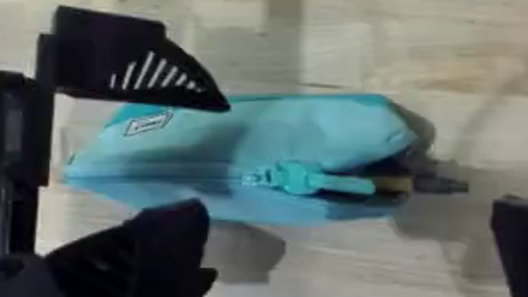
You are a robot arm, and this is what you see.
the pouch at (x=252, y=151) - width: 0.085 metres
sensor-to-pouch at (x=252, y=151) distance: 0.377 metres
